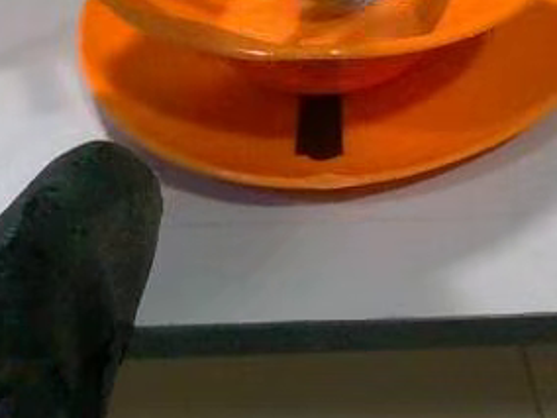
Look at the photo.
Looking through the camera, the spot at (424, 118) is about 28.2 centimetres away.
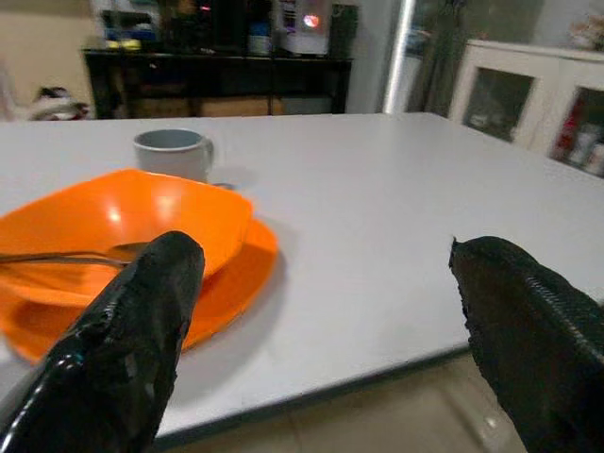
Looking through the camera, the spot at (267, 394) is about 23.9 centimetres away.
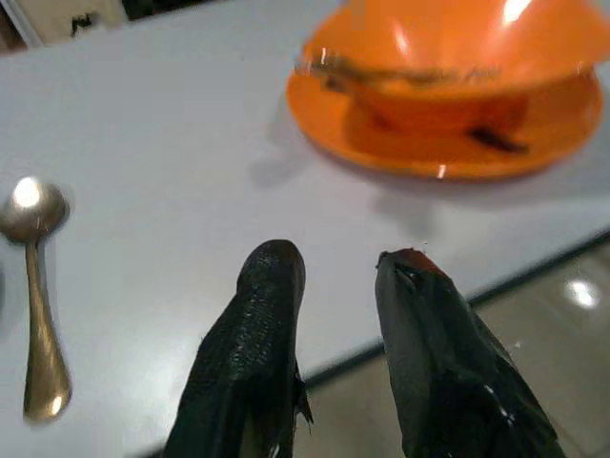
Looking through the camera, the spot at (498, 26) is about 28.9 centimetres away.
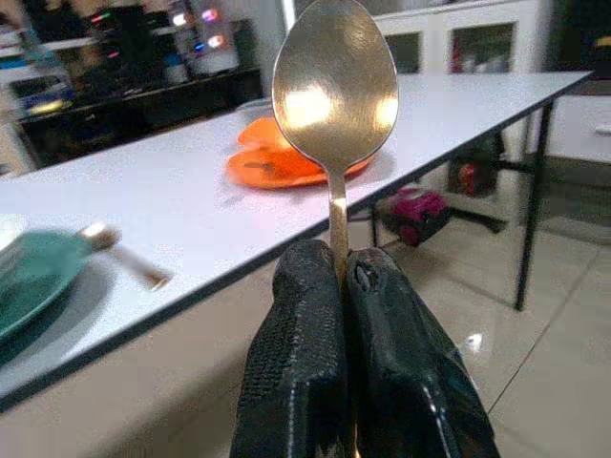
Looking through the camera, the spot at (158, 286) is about 32.4 centimetres away.
